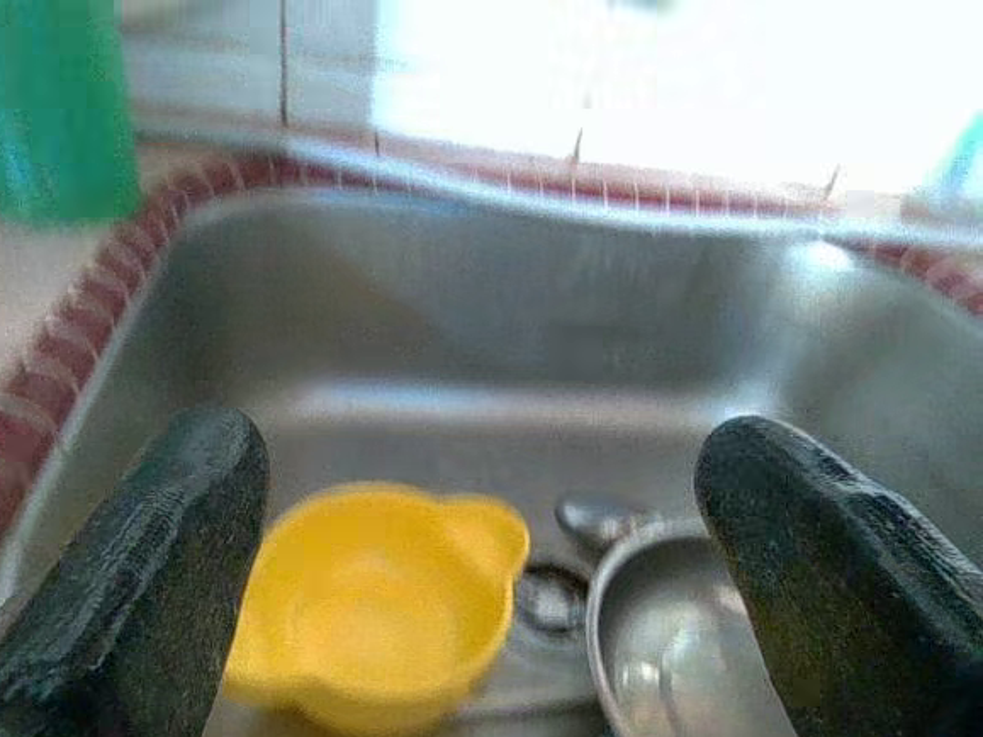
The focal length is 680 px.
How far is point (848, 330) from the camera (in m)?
0.405
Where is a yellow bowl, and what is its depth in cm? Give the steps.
Pixel: (377, 610)
Opposite edges: (345, 734), (408, 487)
Span in pixels = √((408 - 345)² + (734 - 487)²) = 255 px
Actual span ≈ 11.0 cm
Depth = focal length · actual span / span in pixels = 680 · 11.0 / 255 = 29.3 cm
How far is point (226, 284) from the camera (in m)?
0.344
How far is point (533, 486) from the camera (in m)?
0.418
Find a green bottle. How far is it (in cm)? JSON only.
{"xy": [29, 68], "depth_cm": 22.7}
